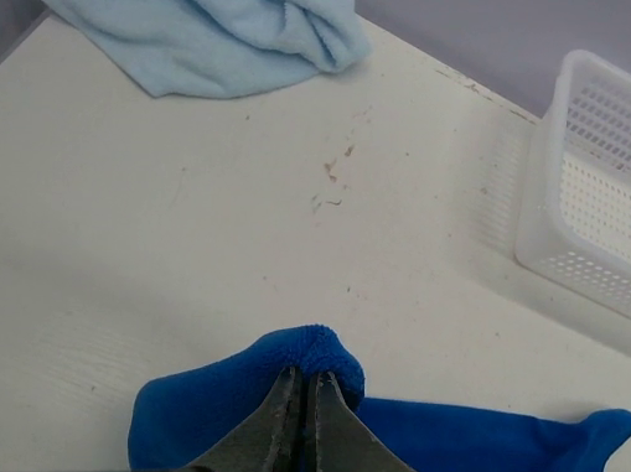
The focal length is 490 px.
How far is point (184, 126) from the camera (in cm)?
45.0
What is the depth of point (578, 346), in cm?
50.7
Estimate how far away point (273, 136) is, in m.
0.477
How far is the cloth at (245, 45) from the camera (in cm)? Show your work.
Physical span ≈ 27.1 cm
Edge pixels: (97, 45), (368, 45)
Span in pixels = 368 - 97 = 271 px
Depth = focal length × physical span / span in pixels = 490 × 27.1 / 271 = 49.0 cm
